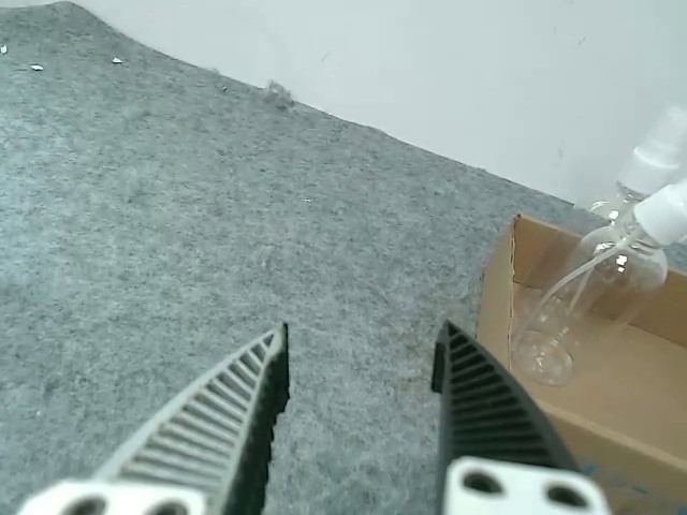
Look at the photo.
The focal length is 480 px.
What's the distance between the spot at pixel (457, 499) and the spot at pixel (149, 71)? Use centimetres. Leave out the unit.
48.0
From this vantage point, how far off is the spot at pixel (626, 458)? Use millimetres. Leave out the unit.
188
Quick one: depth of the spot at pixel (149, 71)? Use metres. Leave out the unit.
0.454
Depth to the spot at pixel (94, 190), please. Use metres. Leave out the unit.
0.316
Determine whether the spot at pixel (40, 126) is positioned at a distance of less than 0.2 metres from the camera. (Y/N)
N
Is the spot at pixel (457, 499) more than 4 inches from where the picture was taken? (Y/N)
N
